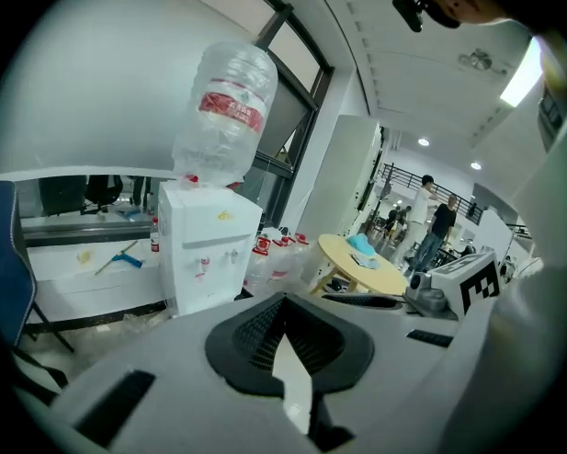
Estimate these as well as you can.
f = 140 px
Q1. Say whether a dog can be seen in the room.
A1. No, there is no dog in view.

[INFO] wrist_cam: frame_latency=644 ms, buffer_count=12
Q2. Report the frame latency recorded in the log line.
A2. The frame latency recorded is 644 ms.

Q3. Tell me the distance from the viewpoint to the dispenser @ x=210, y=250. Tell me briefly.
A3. 429 mm.

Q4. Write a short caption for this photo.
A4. A tilted wide-angle view of an indoor workspace, with a water dispenser by the window and people standing in the background.

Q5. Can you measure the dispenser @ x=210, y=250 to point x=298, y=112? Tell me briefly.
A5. 1570 mm or so.

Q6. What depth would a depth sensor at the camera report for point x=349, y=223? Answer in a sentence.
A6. I'd estimate 1686 mm.

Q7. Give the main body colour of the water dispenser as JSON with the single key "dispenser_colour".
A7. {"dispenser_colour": "white"}

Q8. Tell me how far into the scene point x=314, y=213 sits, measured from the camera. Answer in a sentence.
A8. I'd say 1426 mm.

